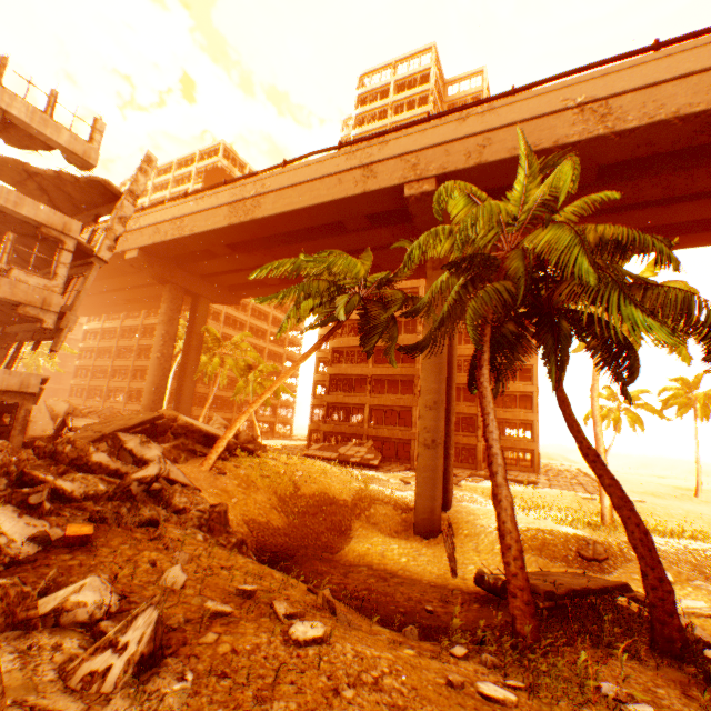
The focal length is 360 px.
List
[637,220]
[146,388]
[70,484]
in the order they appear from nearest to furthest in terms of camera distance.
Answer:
[70,484]
[637,220]
[146,388]

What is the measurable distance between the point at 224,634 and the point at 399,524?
1629cm

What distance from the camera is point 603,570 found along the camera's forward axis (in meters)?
14.5

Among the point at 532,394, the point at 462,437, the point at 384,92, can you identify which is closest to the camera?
the point at 462,437

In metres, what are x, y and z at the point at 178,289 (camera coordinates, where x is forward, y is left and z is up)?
(31.97, 15.93, 5.94)

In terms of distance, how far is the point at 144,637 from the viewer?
11.7 feet

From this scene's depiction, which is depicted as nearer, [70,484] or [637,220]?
[70,484]

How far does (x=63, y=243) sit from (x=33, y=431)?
14329 millimetres

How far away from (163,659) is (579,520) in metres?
19.7

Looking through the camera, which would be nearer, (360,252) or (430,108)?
(360,252)

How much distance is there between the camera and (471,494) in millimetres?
23484

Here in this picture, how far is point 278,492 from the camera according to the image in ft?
55.6

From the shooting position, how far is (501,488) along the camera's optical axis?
295 inches

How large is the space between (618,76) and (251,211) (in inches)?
771

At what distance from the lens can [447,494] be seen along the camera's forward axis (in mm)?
20531

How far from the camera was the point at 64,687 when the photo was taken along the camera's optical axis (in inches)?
132

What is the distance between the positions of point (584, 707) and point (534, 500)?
70.3ft

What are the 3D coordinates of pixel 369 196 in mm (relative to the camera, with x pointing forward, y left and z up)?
(19688, -769, 8829)

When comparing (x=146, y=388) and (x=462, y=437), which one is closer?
(x=146, y=388)

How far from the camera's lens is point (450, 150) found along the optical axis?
57.1ft

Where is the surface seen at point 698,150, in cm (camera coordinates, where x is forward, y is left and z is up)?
(1592, -1535, 918)

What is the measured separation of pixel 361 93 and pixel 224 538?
171 ft

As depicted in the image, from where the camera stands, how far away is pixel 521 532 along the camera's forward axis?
655 inches
